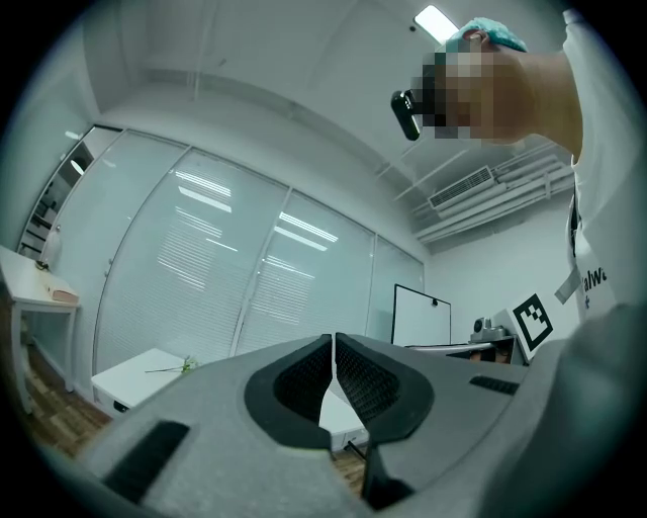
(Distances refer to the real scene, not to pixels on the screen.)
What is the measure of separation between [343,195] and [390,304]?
52.79 inches

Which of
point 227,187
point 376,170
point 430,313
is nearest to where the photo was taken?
point 227,187

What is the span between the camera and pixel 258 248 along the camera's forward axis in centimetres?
110.4

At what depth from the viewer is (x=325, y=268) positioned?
52.50 inches

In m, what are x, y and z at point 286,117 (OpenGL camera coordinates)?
(-0.503, 1.861, -1.568)

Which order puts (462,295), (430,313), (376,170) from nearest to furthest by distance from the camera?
(430,313) < (462,295) < (376,170)

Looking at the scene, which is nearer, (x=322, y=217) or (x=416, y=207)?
(x=322, y=217)

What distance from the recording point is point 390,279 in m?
1.697

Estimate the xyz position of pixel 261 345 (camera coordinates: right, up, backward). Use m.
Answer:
(-0.441, -0.610, -0.934)

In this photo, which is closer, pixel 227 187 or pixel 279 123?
pixel 227 187

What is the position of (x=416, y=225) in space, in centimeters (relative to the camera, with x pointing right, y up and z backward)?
(154.7, 56.0, -233.2)

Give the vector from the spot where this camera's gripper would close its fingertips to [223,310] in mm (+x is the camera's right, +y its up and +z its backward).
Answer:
(-681, -295, -774)

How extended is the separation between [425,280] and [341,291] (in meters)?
1.558

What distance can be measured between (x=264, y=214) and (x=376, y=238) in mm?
1250

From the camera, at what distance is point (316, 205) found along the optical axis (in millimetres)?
1477

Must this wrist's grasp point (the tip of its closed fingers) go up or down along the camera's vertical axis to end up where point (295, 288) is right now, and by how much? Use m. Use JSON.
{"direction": "down", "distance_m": 0.187}

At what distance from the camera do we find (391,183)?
2.237 metres

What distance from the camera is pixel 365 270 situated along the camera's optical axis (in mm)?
1548

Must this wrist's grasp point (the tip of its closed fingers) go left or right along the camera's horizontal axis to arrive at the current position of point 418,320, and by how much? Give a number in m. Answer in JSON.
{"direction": "right", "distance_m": 0.915}

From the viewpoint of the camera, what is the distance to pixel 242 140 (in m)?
1.214

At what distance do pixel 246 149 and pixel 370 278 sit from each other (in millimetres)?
1828

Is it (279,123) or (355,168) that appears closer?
(279,123)

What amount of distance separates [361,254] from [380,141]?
147.5 cm

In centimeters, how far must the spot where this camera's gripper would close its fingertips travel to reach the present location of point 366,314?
144.1

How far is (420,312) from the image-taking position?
4.431 feet

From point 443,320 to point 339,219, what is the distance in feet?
5.751

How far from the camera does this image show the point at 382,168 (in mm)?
2058
